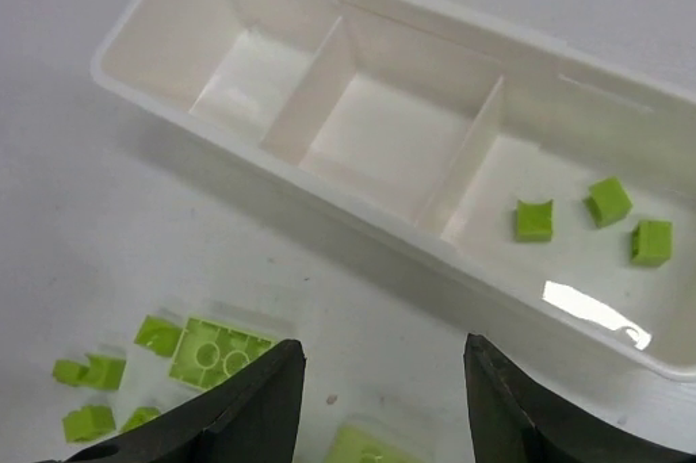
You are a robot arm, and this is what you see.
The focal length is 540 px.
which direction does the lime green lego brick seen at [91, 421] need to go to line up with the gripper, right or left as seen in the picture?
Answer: right
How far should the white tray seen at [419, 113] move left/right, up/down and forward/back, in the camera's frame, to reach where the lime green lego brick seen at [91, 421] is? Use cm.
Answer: left by 16.1cm, down by 15.6cm, back by 1.6cm
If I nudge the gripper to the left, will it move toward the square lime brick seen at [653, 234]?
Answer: no
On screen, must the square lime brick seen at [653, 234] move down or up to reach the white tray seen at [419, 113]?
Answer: up
